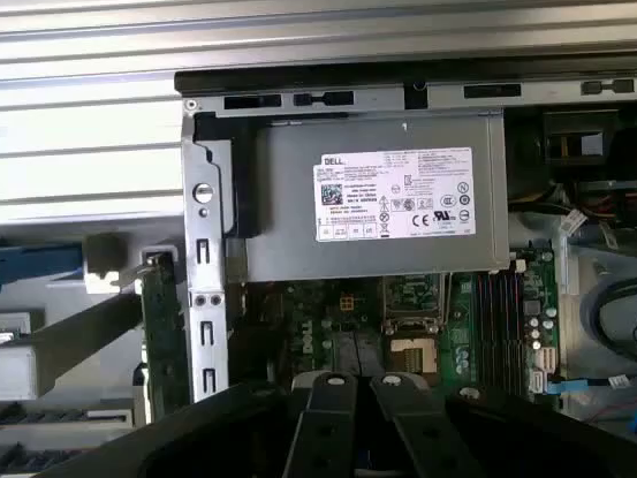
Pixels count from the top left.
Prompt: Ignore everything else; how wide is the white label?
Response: My estimate is 4.2 cm.

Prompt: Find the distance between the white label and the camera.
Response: The camera is 22.2 cm from the white label.

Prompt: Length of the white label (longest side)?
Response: About 7.7 cm.

